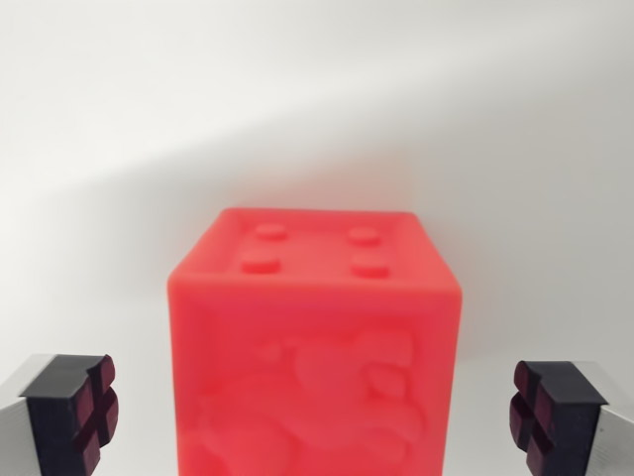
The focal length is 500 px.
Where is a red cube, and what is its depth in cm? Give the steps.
Location: (315, 319)
Opposite edges: (172, 342), (456, 342)
Apparent size = 456 - 172 = 284 px
Physical size ≈ 5.4 cm
Depth = focal length * physical size / apparent size = 500 * 5.4 / 284 = 9.5 cm
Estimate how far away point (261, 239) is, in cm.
11.7
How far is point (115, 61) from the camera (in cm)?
12.6
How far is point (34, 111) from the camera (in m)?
0.13
